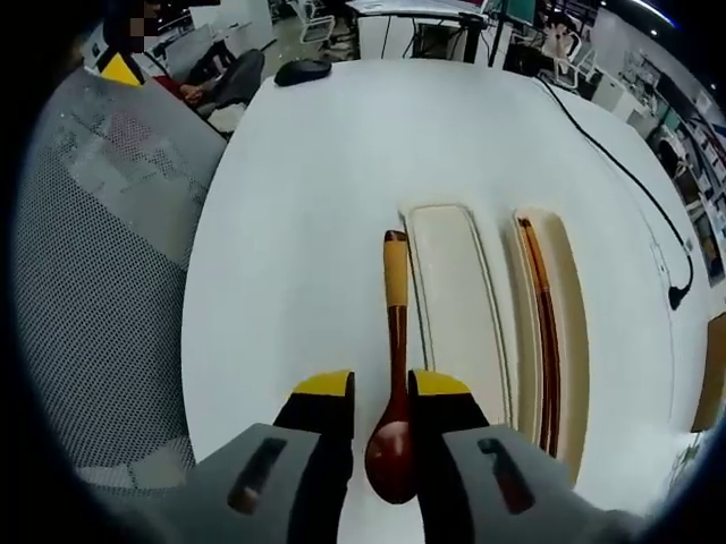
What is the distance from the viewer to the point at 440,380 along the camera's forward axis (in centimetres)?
9.3

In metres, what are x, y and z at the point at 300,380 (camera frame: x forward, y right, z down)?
(0.135, -0.047, 0.073)

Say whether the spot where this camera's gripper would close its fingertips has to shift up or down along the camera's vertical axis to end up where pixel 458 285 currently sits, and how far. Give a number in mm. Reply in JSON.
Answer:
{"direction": "up", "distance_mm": 42}

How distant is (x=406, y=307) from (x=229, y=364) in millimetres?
131

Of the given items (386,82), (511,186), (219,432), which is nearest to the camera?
(219,432)

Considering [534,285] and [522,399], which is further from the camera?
[534,285]

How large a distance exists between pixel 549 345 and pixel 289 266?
19.6cm

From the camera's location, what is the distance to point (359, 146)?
0.215 metres

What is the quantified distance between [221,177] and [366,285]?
20.1 cm

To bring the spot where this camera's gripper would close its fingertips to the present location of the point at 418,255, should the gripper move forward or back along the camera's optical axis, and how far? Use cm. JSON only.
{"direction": "forward", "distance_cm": 3.8}

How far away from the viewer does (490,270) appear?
0.160 m

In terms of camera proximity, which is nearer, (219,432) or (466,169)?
(219,432)

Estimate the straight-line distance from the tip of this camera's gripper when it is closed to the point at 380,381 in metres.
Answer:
0.018

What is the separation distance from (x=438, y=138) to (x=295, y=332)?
0.224 m

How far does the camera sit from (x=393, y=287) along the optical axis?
15.4 cm

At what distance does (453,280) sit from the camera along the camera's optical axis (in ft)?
0.519

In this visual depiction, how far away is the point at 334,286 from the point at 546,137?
33.7 centimetres

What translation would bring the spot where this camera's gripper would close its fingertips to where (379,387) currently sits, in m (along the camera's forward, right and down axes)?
(0.005, -0.008, 0.019)

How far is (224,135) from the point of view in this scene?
0.243 meters

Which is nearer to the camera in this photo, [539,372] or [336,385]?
[336,385]

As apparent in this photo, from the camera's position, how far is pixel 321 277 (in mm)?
162

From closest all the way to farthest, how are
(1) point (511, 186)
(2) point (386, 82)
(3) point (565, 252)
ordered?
(3) point (565, 252), (1) point (511, 186), (2) point (386, 82)

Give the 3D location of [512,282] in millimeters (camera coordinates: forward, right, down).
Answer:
(156, 101, 13)

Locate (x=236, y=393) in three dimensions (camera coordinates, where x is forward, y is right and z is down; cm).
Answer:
(12.9, -9.5, 8.9)

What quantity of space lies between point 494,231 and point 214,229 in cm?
24.1

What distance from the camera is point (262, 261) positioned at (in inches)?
6.63

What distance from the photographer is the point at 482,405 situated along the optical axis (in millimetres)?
124
